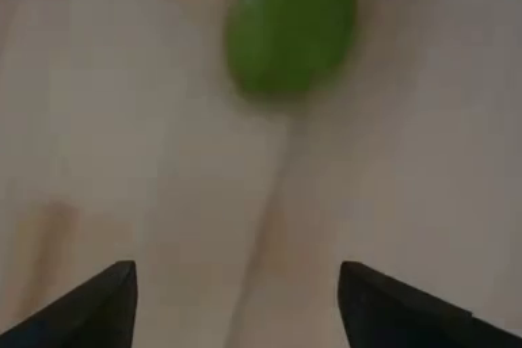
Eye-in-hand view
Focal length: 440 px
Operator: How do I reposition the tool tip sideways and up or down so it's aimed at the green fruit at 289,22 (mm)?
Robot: right: 16 millimetres, then up: 63 millimetres
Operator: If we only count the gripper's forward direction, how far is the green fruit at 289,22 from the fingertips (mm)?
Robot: 49 millimetres
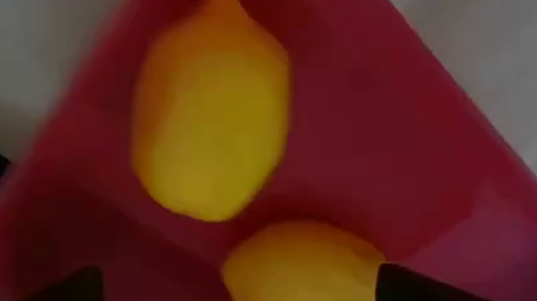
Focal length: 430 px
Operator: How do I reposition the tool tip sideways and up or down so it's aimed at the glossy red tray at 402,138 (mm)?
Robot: right: 68 millimetres, then up: 23 millimetres
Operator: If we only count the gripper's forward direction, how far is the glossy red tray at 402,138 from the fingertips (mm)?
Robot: 74 millimetres
